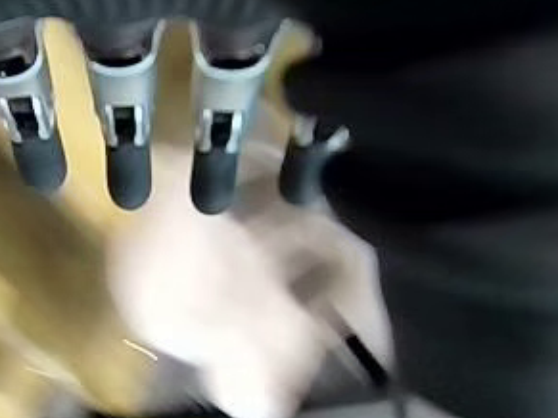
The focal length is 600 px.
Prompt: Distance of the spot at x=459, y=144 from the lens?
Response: 7.3 centimetres

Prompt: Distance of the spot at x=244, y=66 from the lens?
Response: 13.5 centimetres

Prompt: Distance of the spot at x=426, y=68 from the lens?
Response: 6.9 centimetres

